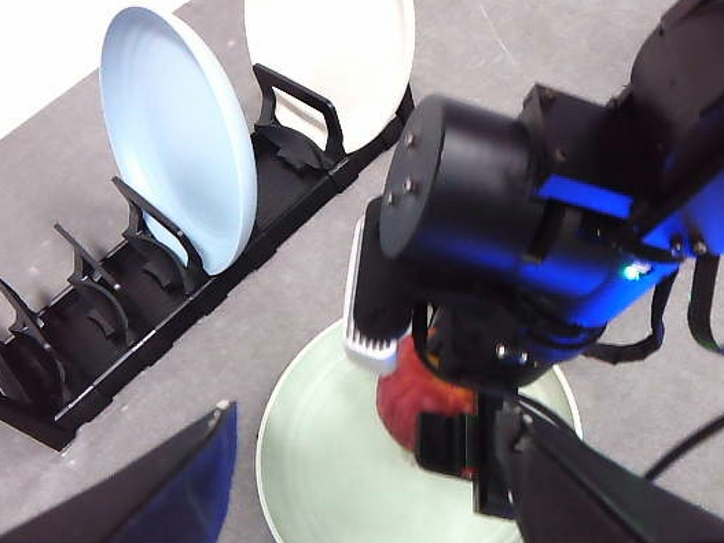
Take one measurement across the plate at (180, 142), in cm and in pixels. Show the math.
True size ~ 19.3 cm
Edges: (136, 8), (223, 269)
Apparent size = sqrt((223 - 136)**2 + (269 - 8)**2) = 275 px
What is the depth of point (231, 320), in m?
0.50
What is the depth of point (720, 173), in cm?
16.4
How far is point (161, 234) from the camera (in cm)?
52.1
